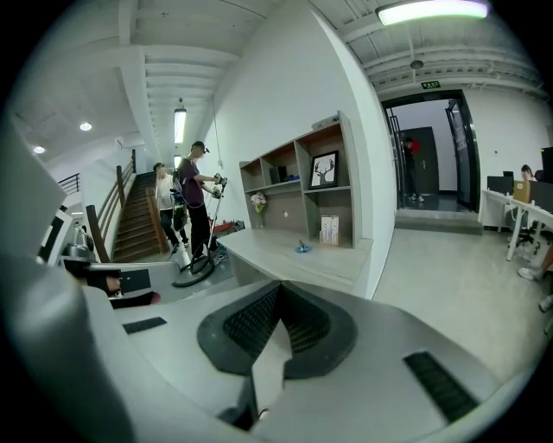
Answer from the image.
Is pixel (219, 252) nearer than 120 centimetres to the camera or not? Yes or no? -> No
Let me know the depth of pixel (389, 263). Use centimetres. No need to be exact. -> 125 centimetres
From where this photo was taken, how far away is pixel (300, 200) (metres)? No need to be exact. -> 0.86 metres
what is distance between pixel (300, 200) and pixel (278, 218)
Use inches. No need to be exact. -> 11 inches
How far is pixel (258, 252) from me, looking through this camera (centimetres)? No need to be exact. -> 67 centimetres
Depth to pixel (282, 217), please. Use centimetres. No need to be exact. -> 103 centimetres
